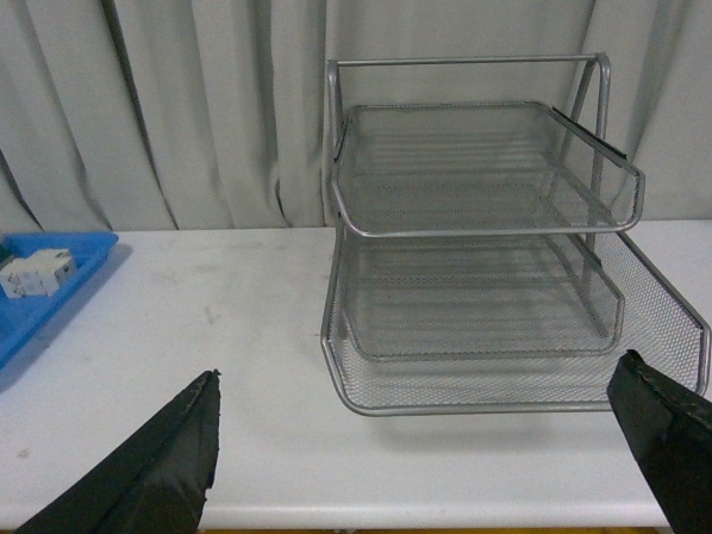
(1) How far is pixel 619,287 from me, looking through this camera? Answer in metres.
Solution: Estimated at 0.414 metres.
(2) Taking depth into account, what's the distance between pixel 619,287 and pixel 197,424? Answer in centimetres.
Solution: Around 41.7 centimetres.
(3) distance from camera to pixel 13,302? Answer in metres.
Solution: Around 0.584 metres.
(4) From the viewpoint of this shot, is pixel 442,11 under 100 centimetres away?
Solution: yes
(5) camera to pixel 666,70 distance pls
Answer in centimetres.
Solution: It's about 57.4 centimetres away.
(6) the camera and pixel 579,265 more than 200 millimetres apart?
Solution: yes
